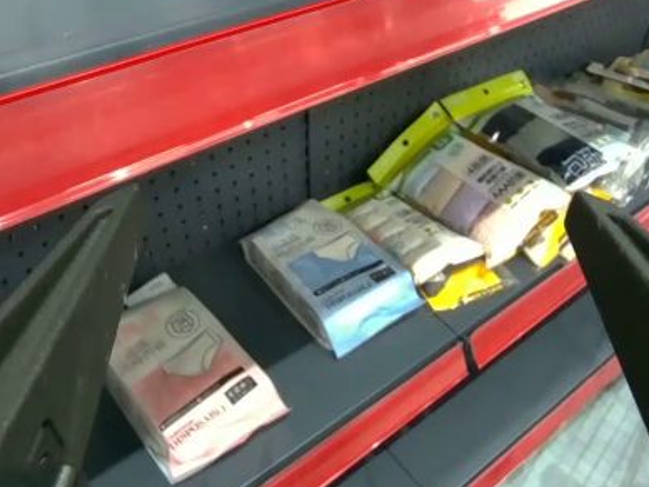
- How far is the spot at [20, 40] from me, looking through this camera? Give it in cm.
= 19.1
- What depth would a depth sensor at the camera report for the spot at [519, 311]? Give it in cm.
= 66.3
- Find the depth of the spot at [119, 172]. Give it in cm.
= 19.9
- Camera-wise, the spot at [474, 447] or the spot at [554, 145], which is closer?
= spot at [554, 145]
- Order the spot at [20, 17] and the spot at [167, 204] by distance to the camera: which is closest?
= spot at [20, 17]
